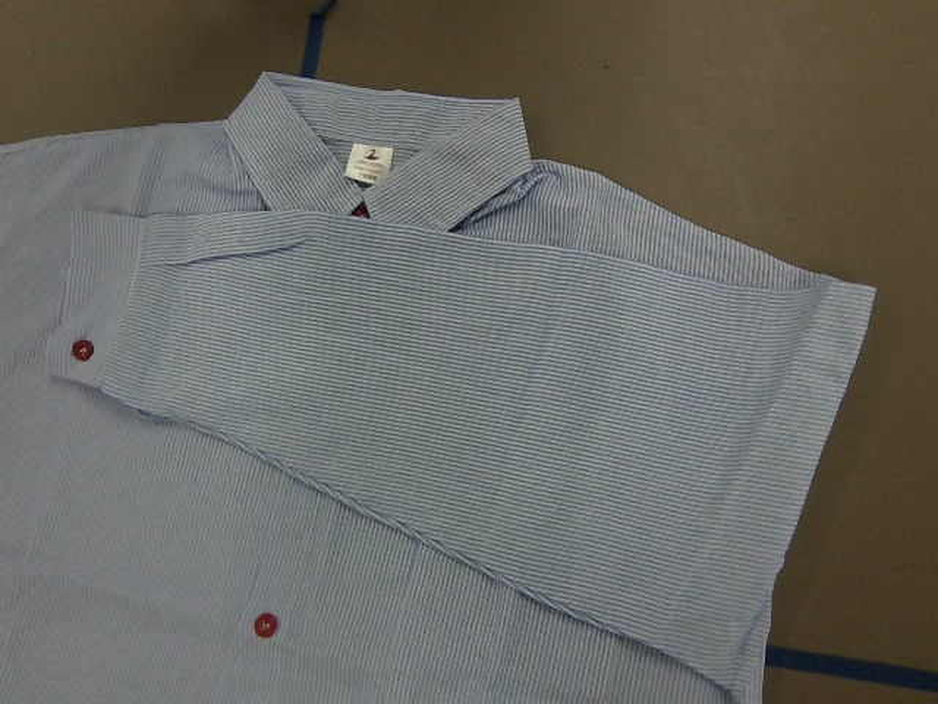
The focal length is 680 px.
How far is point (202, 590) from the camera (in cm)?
37.4
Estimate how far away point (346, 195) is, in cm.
41.1
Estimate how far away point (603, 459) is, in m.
0.363
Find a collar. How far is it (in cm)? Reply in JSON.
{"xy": [471, 143], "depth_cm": 40.2}
